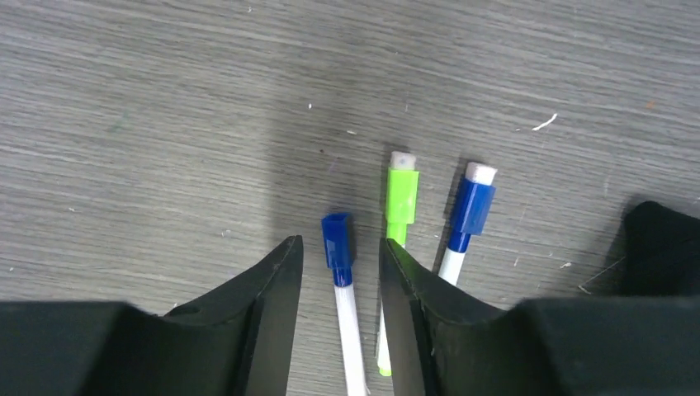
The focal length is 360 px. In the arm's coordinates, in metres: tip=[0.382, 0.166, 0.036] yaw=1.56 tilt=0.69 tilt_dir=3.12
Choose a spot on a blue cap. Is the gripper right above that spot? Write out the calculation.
Blue cap: at (336, 223)
Spot straight below the gripper: (338, 239)
Offset right in the picture ≈ -0.001 m
Offset up in the picture ≈ 0.008 m
Picture right, in the arm's axes = (cos(yaw), sin(yaw)) = (cos(1.56), sin(1.56)) = (0.011, 1.000)
Picture up, in the arm's axes = (-sin(yaw), cos(yaw)) = (-1.000, 0.011)
Move = offset right × picture right + offset up × picture up = -0.001 × (0.011, 1.000) + 0.008 × (-1.000, 0.011) = (-0.008, -0.001) m
New position = tip + move = (0.382, 0.166) + (-0.008, -0.001) = (0.374, 0.165) m
Distance to move = √((-0.008)² + (-0.001)²) = 0.008 m
Lined up (within 0.02 m)? 0.008 < 0.02, so yes
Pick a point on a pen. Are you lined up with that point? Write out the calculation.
Pen: at (475, 191)
Spot straight below the gripper: (338, 239)
Offset right in the picture ≈ 0.059 m
Offset up in the picture ≈ 0.022 m
Picture right, in the arm's axes = (cos(yaw), sin(yaw)) = (cos(1.56), sin(1.56)) = (0.011, 1.000)
Picture up, in the arm's axes = (-sin(yaw), cos(yaw)) = (-1.000, 0.011)
Move = offset right × picture right + offset up × picture up = 0.059 × (0.011, 1.000) + 0.022 × (-1.000, 0.011) = (-0.021, 0.059) m
New position = tip + move = (0.382, 0.166) + (-0.021, 0.059) = (0.361, 0.225) m
Distance to move = √((-0.021)² + 0.059²) = 0.063 m
Lined up (within 0.02 m)? 0.063 ≥ 0.02, so no
